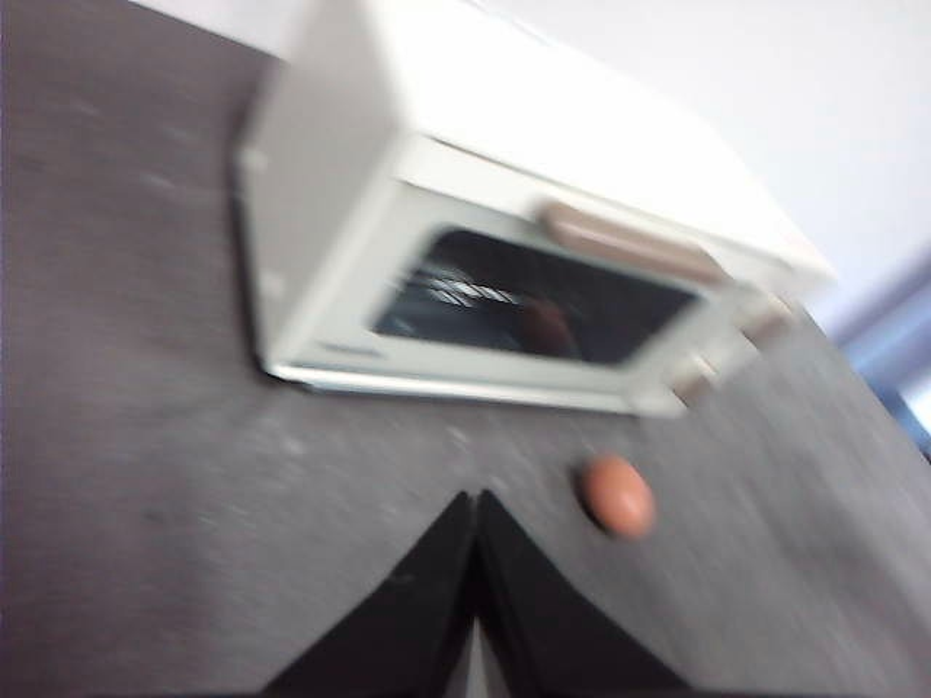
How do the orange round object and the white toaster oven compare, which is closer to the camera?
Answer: white toaster oven
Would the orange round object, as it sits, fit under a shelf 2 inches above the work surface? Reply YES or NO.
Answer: YES.
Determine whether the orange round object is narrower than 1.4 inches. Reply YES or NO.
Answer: NO.
